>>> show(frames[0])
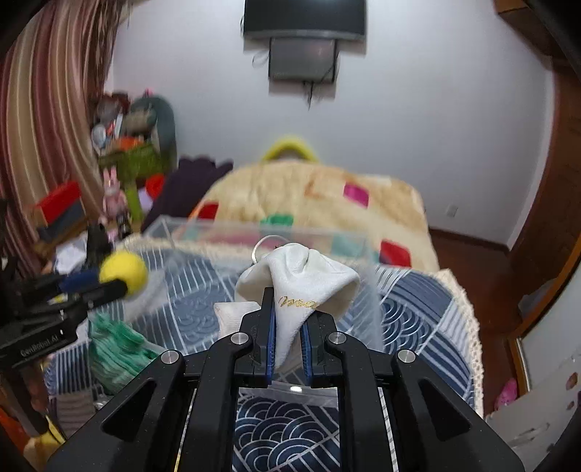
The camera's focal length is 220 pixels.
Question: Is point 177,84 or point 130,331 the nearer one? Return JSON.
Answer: {"value": "point 130,331"}

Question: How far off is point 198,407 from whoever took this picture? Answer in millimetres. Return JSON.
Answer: {"value_mm": 45}

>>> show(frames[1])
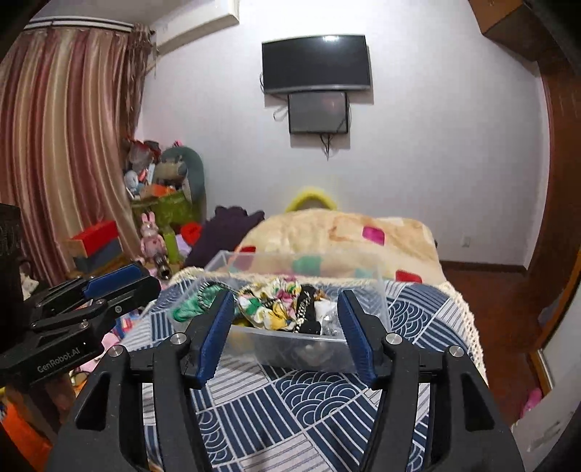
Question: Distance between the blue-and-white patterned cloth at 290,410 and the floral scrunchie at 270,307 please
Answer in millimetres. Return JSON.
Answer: {"value_mm": 121}

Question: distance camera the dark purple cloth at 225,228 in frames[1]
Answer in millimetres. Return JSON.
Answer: {"value_mm": 864}

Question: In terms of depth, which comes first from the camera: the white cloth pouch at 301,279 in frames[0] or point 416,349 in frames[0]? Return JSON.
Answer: {"value": "white cloth pouch at 301,279 in frames[0]"}

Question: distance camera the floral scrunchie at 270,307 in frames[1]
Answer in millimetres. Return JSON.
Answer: {"value_mm": 248}

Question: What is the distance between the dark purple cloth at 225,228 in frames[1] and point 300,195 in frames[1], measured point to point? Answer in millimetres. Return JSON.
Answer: {"value_mm": 868}

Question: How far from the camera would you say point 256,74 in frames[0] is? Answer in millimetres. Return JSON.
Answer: {"value_mm": 1131}

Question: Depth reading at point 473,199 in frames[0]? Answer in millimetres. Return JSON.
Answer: {"value_mm": 1257}

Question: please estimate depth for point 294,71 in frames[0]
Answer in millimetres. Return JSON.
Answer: {"value_mm": 1035}

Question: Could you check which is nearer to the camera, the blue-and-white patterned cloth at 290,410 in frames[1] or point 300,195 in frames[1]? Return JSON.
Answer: {"value": "blue-and-white patterned cloth at 290,410 in frames[1]"}

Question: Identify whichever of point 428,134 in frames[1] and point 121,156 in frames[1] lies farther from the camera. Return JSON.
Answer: {"value": "point 121,156 in frames[1]"}

